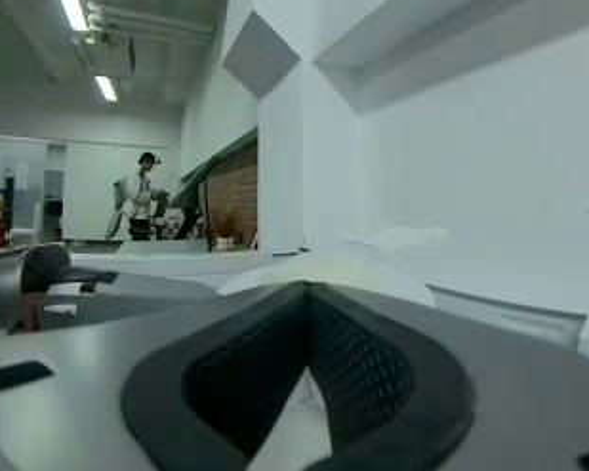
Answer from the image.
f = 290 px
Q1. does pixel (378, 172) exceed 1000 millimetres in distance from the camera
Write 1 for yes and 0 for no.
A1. 0

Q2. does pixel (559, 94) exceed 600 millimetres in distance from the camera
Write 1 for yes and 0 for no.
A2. 0

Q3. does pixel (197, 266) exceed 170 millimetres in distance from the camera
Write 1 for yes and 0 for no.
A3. 1

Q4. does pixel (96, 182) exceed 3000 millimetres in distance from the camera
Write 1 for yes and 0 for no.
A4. 1

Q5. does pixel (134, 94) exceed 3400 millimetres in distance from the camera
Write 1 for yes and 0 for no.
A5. 1

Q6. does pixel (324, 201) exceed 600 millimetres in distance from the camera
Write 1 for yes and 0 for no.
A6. 1

